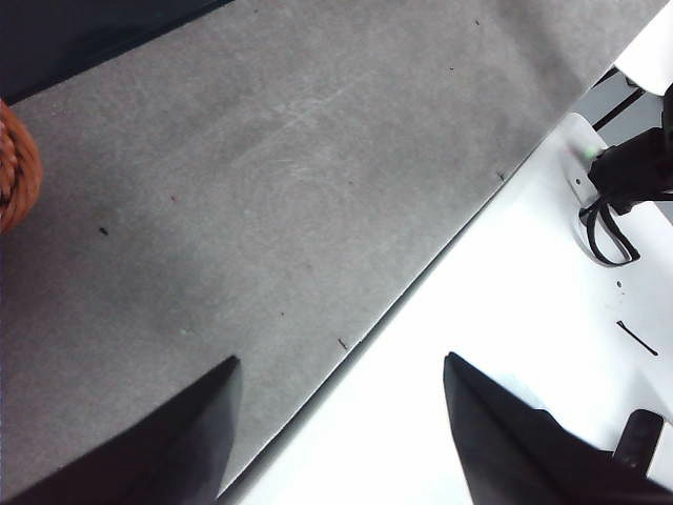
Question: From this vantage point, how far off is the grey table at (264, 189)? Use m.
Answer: 0.318 m.

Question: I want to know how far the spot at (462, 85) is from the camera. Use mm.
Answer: 433 mm.

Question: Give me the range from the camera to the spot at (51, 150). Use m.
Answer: 0.266 m.

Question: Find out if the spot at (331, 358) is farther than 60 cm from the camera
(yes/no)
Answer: No.

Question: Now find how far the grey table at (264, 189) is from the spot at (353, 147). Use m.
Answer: 0.083 m.

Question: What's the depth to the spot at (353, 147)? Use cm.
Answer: 36.1 cm.

